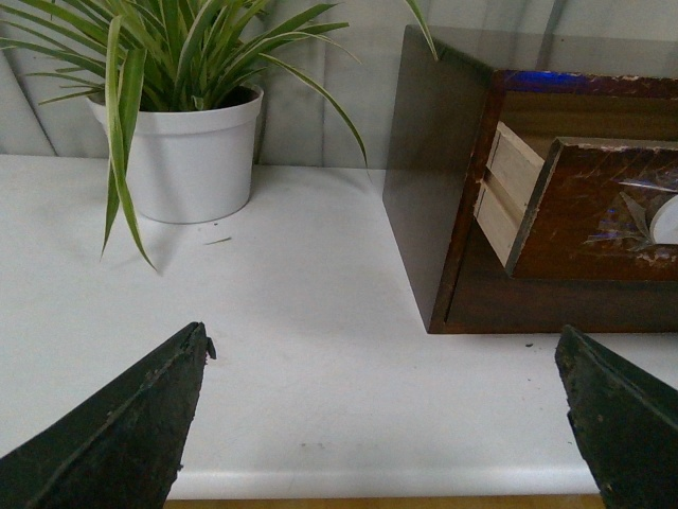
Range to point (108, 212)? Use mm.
348 mm
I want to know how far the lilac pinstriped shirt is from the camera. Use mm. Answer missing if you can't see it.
missing
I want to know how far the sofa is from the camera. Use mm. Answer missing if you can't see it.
missing
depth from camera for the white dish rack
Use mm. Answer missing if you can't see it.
missing
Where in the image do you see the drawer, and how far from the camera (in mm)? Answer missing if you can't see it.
(604, 213), 211 mm
